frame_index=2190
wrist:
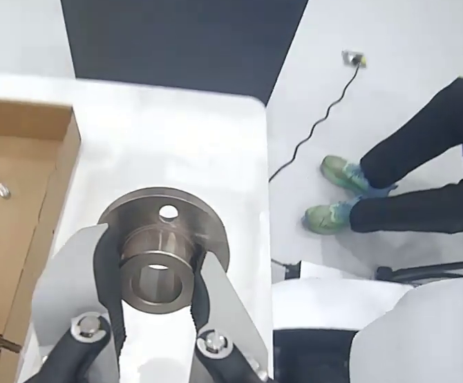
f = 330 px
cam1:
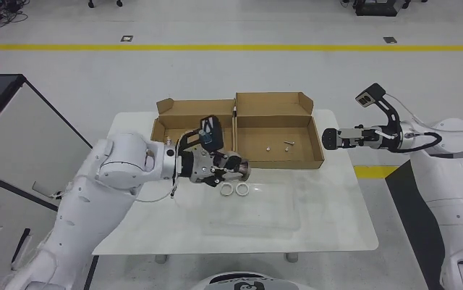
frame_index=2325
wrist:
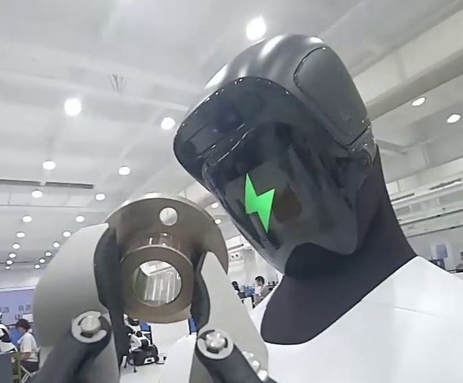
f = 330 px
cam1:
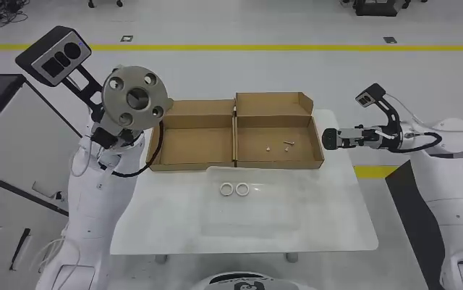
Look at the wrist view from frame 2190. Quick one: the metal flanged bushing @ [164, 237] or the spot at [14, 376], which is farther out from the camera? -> the spot at [14, 376]
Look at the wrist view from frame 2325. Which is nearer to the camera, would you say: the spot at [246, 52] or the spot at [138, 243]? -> the spot at [138, 243]
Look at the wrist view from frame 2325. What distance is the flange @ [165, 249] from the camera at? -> about 0.124 metres
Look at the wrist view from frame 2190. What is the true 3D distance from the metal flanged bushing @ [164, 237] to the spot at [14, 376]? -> about 0.317 metres
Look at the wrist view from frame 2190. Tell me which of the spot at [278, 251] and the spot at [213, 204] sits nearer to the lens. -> the spot at [213, 204]
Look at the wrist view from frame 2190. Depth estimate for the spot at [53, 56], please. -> about 1.681 metres
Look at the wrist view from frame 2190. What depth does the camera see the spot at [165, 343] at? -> about 0.355 metres
